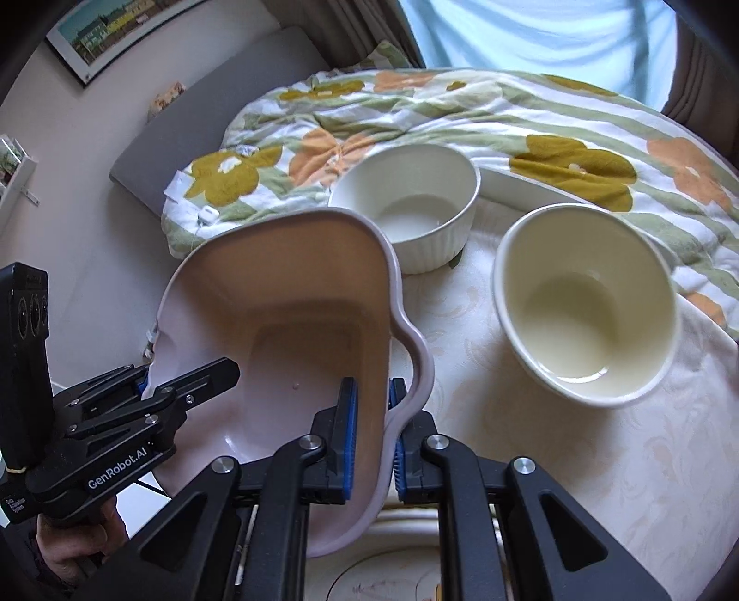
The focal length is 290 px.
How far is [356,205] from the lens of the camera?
21.1 cm

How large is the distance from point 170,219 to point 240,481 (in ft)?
2.559

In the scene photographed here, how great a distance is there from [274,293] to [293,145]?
653 millimetres

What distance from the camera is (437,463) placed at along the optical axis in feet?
0.229

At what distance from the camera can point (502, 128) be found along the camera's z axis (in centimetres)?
46.6

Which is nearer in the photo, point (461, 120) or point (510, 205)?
point (510, 205)

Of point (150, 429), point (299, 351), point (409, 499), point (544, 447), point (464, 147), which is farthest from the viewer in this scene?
point (464, 147)

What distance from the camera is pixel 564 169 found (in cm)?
37.5

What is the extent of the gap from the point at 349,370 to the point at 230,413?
91 mm

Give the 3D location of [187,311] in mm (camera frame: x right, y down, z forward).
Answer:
(-116, -2, 153)

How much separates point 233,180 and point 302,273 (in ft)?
2.041

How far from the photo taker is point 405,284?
200 mm

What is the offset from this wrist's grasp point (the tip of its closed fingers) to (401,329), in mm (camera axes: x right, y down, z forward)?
(8, -32, -42)

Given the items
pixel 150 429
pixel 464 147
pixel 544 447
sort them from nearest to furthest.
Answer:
1. pixel 150 429
2. pixel 544 447
3. pixel 464 147

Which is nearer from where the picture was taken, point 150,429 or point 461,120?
point 150,429

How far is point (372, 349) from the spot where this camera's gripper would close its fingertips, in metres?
0.028

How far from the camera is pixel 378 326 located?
151 millimetres

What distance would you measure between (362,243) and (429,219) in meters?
0.104

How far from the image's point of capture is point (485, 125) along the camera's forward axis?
489 mm

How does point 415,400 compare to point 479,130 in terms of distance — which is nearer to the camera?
point 415,400

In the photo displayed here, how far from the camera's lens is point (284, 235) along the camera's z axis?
0.140 metres

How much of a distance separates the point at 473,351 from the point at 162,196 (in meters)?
1.058

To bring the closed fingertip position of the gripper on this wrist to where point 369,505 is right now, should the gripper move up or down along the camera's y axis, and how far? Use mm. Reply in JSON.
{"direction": "down", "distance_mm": 19}

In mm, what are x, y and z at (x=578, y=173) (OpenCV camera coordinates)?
(374, -254, 362)

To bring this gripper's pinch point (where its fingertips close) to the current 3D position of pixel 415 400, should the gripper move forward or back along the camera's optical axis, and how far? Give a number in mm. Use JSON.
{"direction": "back", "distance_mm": 53}

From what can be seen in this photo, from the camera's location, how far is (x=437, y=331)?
176 mm

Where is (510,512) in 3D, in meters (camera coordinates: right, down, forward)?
(0.037, 0.052, 0.055)
